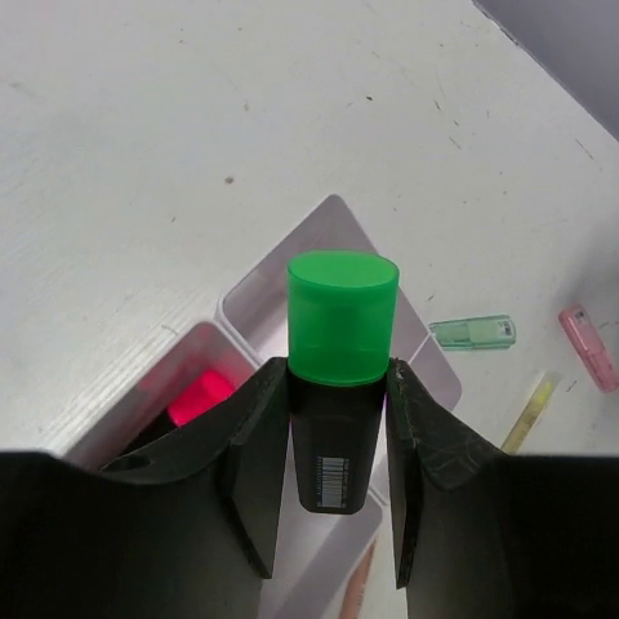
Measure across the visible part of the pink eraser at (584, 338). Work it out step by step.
True size ≈ 8.5 cm
Edge pixels: (568, 309), (614, 389)
Apparent size = √((614 − 568)² + (389 − 309)²) = 92 px
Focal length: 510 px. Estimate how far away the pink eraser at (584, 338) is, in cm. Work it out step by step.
Distance = focal length × true size / apparent size = 510 × 8.5 / 92 = 47.1 cm
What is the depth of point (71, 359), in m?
0.321
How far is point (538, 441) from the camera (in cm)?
42.4
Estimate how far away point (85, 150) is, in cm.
36.6
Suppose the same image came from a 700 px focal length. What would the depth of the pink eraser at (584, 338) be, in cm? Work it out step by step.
Distance = focal length × true size / apparent size = 700 × 8.5 / 92 = 64.7 cm
